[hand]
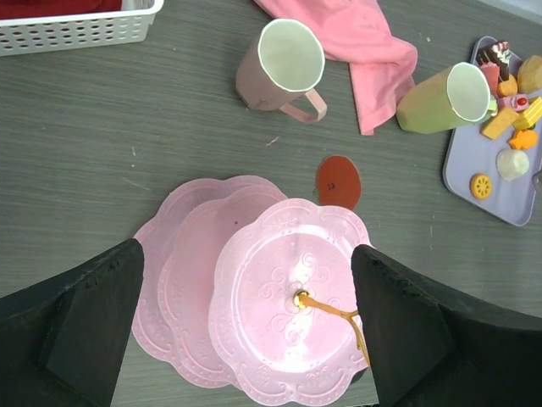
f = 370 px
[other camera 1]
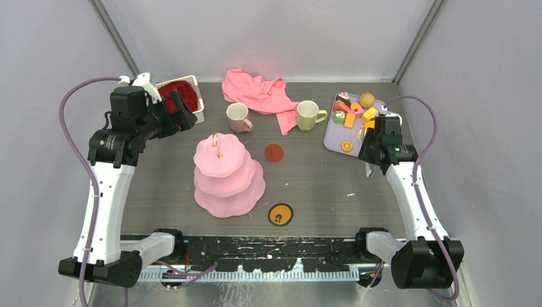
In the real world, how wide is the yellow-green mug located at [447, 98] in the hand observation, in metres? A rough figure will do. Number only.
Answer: 0.08
